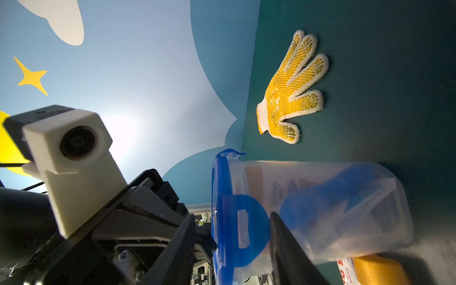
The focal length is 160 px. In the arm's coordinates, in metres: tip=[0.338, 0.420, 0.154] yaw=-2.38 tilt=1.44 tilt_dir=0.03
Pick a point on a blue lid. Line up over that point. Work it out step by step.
Blue lid: at (219, 187)
Going straight down, the gripper lands at: (320, 221)
Error right in the image ≈ 0.007 m (measured parallel to the ground, though from here the point appears left of the landing spot)
Error up in the image ≈ 0.021 m
Image right, in the arm's axes = (cos(yaw), sin(yaw)) = (cos(-2.38), sin(-2.38)) = (-0.724, -0.690)
Image up, in the arm's axes = (-sin(yaw), cos(yaw)) = (0.690, -0.724)
Move = error right × image right + error up × image up = 0.007 × (-0.724, -0.690) + 0.021 × (0.690, -0.724) = (0.009, -0.020) m
Target = tip + move = (0.338, 0.420) + (0.009, -0.020) = (0.347, 0.400) m
Length of the move = √(0.009² + (-0.020)²) = 0.022 m
Lined up before moving (within 0.02 m)? 0.022 ≥ 0.02, so no
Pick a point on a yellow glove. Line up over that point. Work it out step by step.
Yellow glove: at (291, 88)
Going straight down, the gripper lands at: (320, 221)
Error right in the image ≈ -0.119 m
Error up in the image ≈ 0.165 m
Image right, in the arm's axes = (cos(yaw), sin(yaw)) = (cos(-2.38), sin(-2.38)) = (-0.724, -0.690)
Image up, in the arm's axes = (-sin(yaw), cos(yaw)) = (0.690, -0.724)
Move = error right × image right + error up × image up = -0.119 × (-0.724, -0.690) + 0.165 × (0.690, -0.724) = (0.200, -0.037) m
Target = tip + move = (0.338, 0.420) + (0.200, -0.037) = (0.538, 0.383) m
Length of the move = √(0.200² + (-0.037)²) = 0.203 m
Lined up before moving (within 0.02 m)? 0.203 ≥ 0.02, so no
